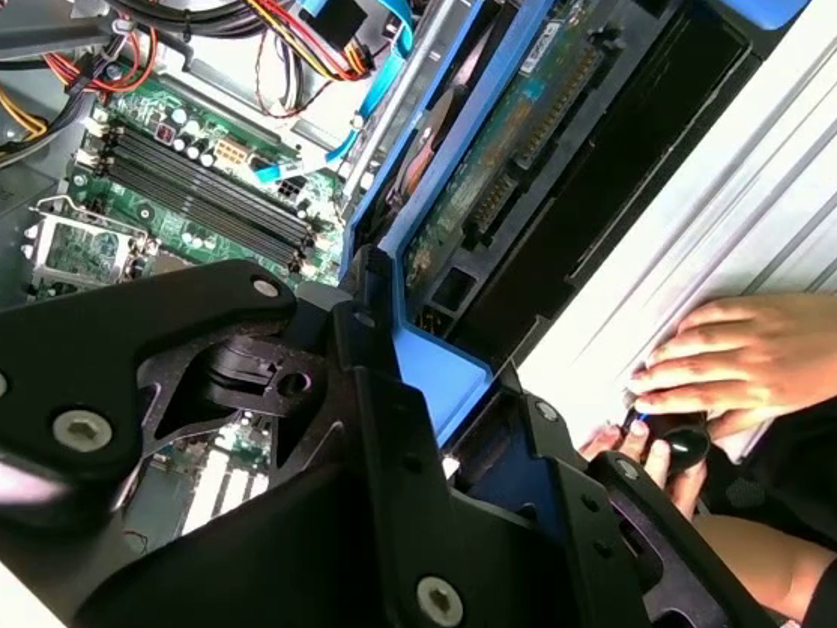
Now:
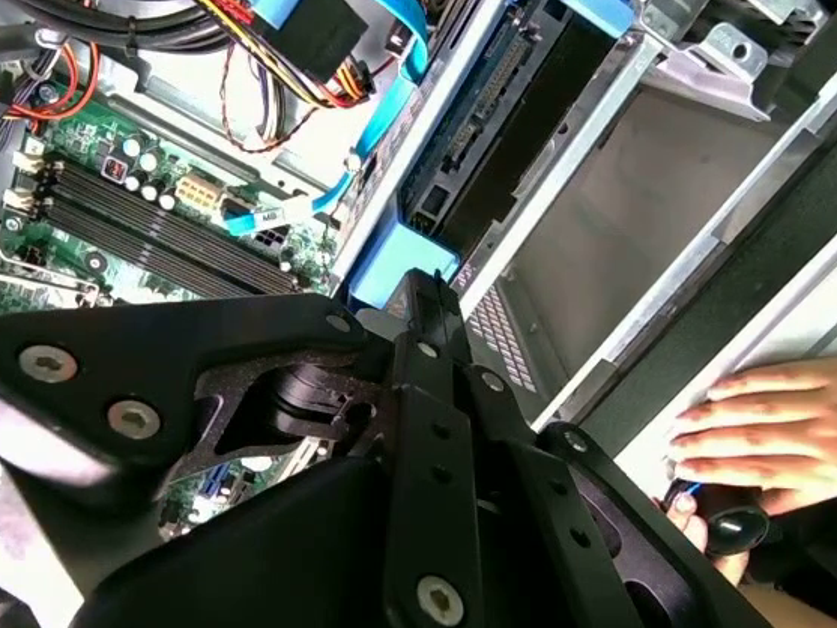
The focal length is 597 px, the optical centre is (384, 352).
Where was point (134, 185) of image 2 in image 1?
[180, 146]
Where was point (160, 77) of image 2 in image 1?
[201, 59]
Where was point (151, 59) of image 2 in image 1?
[196, 44]
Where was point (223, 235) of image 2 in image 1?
[250, 188]
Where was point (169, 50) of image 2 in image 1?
[215, 35]
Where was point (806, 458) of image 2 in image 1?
[739, 382]
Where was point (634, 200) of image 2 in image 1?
hidden
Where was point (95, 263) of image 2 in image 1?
[145, 213]
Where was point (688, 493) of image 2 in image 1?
[641, 420]
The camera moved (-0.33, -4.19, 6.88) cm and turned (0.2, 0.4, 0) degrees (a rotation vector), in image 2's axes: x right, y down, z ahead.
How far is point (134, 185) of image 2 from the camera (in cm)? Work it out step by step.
Match in image 1: (180, 146)
Lens distortion: small
Without the rotation = (180, 146) rotated by (-0.2, -0.4, 0) degrees = (176, 148)
Shift in x = 176 - 134 = 42 px
Pixels from centre = 176 - 384 = -208 px
Depth = (focal length × move right - pixels from centre × move ahead) / shift = (597 × (-0.33) - (-208) × 6.88) / 42 = (-197.01 - (-1431.04)) / 42 = 1234.03 / 42 = 29.4 cm
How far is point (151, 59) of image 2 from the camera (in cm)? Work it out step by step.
Match in image 1: (196, 44)
Lens distortion: small
Without the rotation = (196, 44) rotated by (-0.2, -0.4, 0) degrees = (192, 46)
Shift in x = 192 - 151 = 41 px
Pixels from centre = 192 - 384 = -192 px
Depth = (focal length × move right - pixels from centre × move ahead) / shift = (597 × (-0.33) - (-192) × 6.88) / 41 = (-197.01 - (-1320.96)) / 41 = 1123.95 / 41 = 27.4 cm
